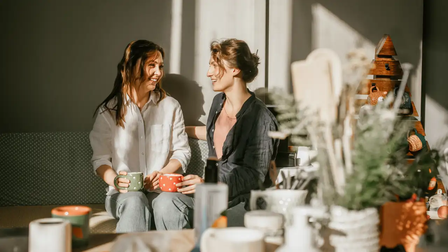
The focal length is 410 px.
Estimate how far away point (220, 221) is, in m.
1.004
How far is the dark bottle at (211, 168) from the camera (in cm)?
104.0
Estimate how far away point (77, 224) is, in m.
1.095
